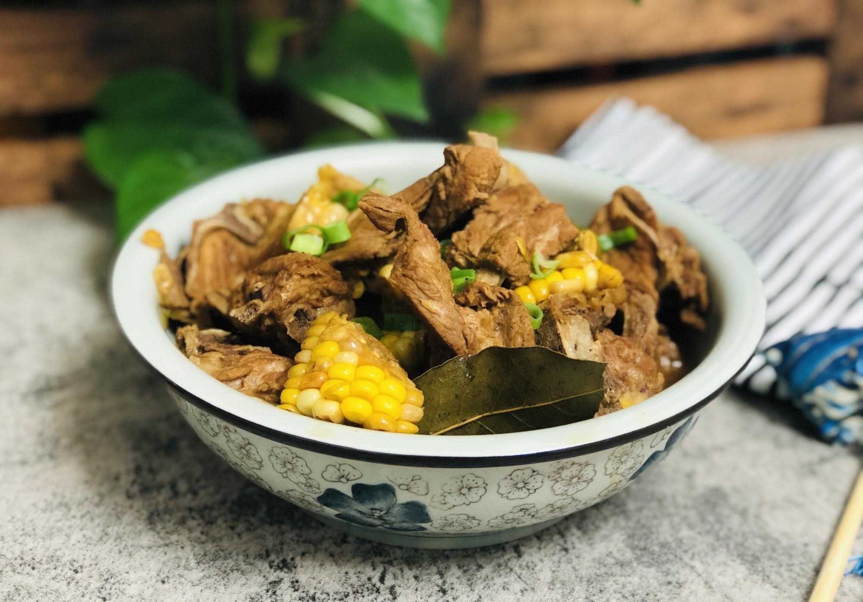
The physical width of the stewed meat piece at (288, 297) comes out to 3.1 centimetres.
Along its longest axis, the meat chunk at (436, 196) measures 7.3 centimetres.
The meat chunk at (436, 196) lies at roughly 47.9 centimetres from the camera.
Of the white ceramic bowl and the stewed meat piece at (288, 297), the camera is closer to the white ceramic bowl.
